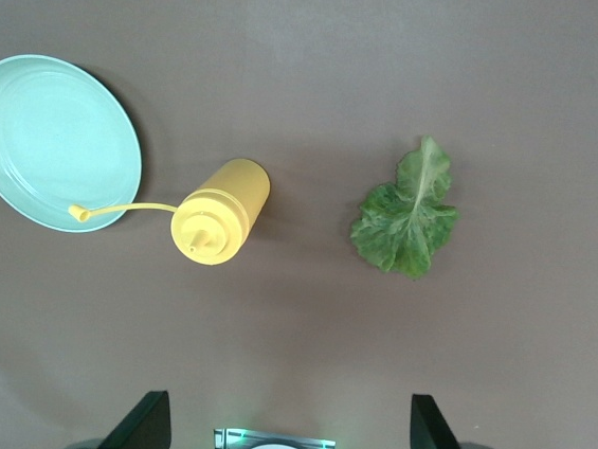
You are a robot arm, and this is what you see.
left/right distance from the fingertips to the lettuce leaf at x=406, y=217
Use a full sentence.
The arm's lateral step to align the jaws with the lettuce leaf at x=406, y=217 is 115 millimeters to the right.

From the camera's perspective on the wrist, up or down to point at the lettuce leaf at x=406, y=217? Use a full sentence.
Aiming the end effector at the lettuce leaf at x=406, y=217 requires, in the camera image, a move up.

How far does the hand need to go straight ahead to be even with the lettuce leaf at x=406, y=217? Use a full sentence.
Counting only the direction the gripper points, the lettuce leaf at x=406, y=217 is ahead of the jaw tips by 329 millimeters.

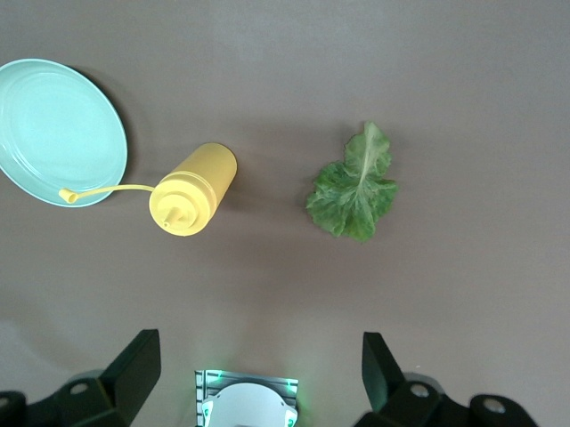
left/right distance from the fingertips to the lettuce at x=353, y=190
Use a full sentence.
The arm's lateral step to align the jaws with the lettuce at x=353, y=190 is 105 millimeters to the right.

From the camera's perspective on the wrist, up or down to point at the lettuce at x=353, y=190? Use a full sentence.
Aiming the end effector at the lettuce at x=353, y=190 requires, in the camera image, a move up.

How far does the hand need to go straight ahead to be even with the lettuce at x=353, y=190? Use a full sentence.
Counting only the direction the gripper points, the lettuce at x=353, y=190 is ahead of the jaw tips by 321 millimeters.

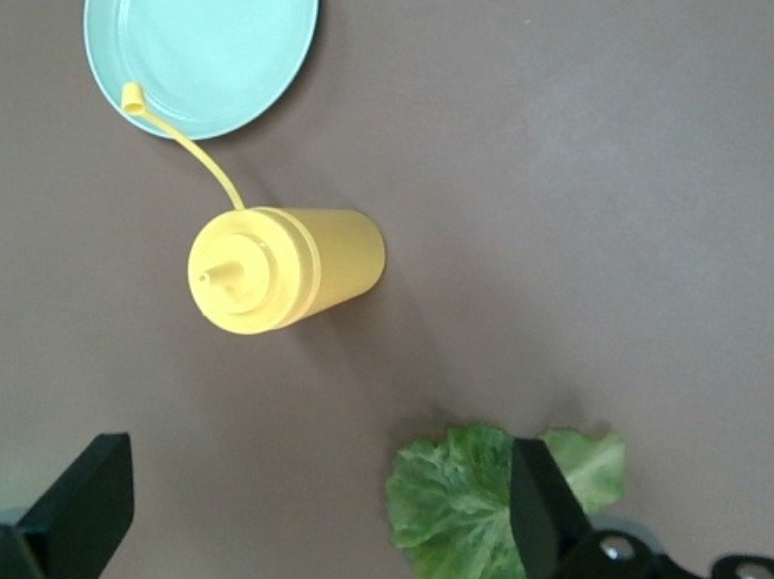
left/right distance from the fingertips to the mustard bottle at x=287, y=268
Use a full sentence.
The arm's lateral step to align the jaws with the mustard bottle at x=287, y=268 is 28 millimeters to the left.

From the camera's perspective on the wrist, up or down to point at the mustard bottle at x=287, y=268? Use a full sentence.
Aiming the end effector at the mustard bottle at x=287, y=268 requires, in the camera image, a move up.

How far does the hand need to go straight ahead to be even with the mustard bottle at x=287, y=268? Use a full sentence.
Counting only the direction the gripper points, the mustard bottle at x=287, y=268 is ahead of the jaw tips by 147 millimeters.

